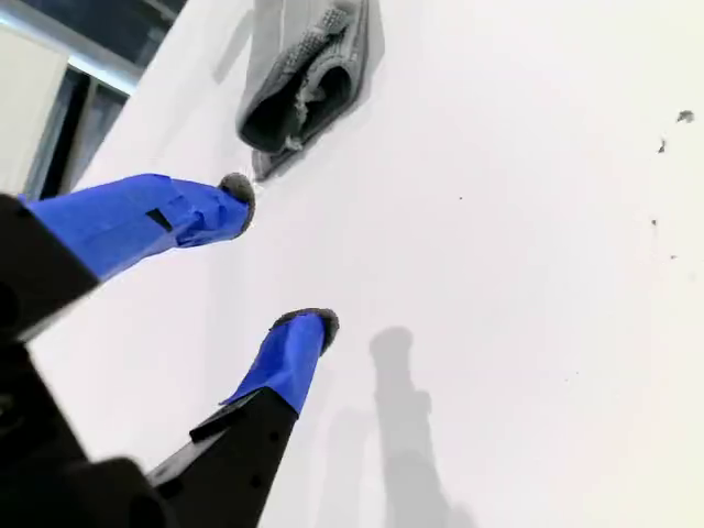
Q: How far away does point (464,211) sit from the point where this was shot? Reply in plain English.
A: The z-distance from the camera to point (464,211) is 15 centimetres.
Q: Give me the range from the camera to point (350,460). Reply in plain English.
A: The range from the camera to point (350,460) is 16 centimetres.
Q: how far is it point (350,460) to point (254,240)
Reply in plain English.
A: The vector from point (350,460) to point (254,240) has a length of 11 centimetres.
